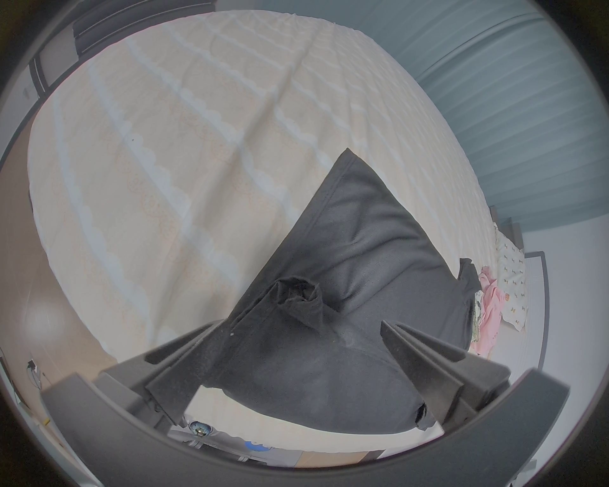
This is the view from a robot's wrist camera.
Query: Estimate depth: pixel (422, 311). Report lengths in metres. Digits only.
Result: 0.222
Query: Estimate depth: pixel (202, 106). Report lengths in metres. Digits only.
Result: 0.126
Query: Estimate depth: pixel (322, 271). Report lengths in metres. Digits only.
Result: 0.150
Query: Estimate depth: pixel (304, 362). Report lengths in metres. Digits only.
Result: 0.130
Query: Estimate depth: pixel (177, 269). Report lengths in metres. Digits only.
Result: 0.106
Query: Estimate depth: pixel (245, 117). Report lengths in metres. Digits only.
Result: 0.144
